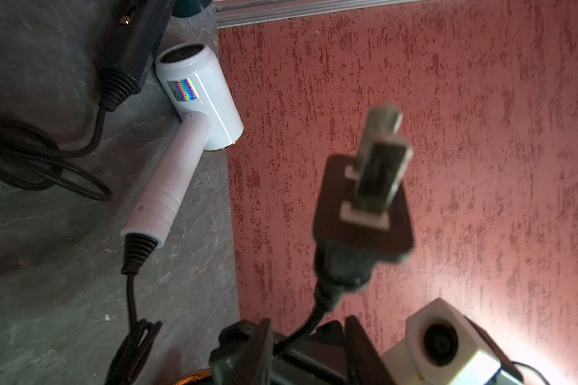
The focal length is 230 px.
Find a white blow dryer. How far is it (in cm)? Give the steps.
Location: (187, 68)
Opposite edges: (174, 220), (209, 46)
Size in pixels = sqrt((209 - 174)^2 + (220 - 46)^2) = 177 px
Actual size: about 19.4 cm
Depth = focal length * actual size / size in pixels = 230 * 19.4 / 177 = 25.2 cm
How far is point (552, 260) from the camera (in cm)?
48.8
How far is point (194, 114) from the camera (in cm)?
28.5
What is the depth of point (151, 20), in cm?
22.7
